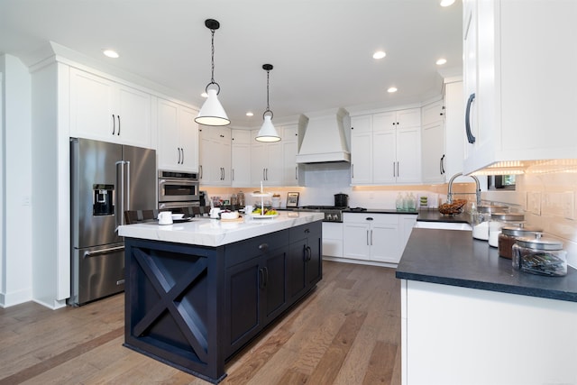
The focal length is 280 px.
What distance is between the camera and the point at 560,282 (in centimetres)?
83

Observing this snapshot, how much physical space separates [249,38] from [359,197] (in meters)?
3.33

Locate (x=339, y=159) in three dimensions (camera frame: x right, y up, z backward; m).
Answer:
(0.85, 0.56, -4.69)

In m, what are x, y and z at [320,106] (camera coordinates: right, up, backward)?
(0.53, 1.43, -4.68)

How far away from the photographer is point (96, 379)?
1.76 meters

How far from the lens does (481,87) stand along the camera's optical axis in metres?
0.98

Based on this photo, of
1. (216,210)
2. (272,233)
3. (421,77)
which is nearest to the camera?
(272,233)

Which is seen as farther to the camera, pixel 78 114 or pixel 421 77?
pixel 421 77

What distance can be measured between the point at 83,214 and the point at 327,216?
3291 millimetres

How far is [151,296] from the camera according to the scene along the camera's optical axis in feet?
6.68

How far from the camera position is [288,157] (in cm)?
531

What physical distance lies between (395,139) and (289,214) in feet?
7.89

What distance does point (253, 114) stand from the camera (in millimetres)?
5121

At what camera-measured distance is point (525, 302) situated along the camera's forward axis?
831 mm

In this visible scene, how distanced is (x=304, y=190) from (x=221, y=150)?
1.77 meters

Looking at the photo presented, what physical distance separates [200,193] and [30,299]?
2.56 meters

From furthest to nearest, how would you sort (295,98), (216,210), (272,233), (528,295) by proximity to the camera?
(295,98) > (216,210) > (272,233) > (528,295)

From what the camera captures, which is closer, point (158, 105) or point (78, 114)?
point (78, 114)

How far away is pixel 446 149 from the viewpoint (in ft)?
11.3

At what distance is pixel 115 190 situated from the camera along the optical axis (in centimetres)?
315

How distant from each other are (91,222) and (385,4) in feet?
11.2

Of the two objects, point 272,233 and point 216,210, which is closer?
point 272,233

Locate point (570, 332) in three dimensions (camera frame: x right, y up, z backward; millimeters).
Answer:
(786, -390, -782)
